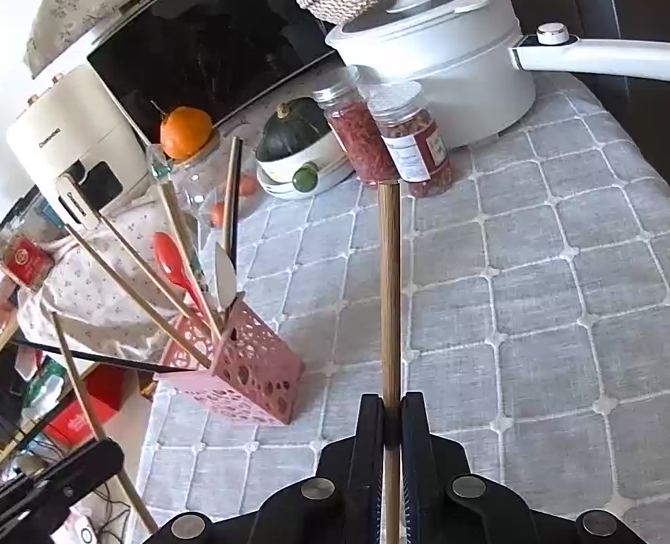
<question>What's the z-distance of point x=167, y=95 from the camera?</question>
<answer>59.3 centimetres</answer>
<question>Report the point-to-point distance between point x=434, y=61 and point x=438, y=394.</question>
<answer>32.3 centimetres</answer>
<question>Is point x=542, y=383 in excess of 20 centimetres from the lens? (Y/N)</question>
<answer>Y</answer>
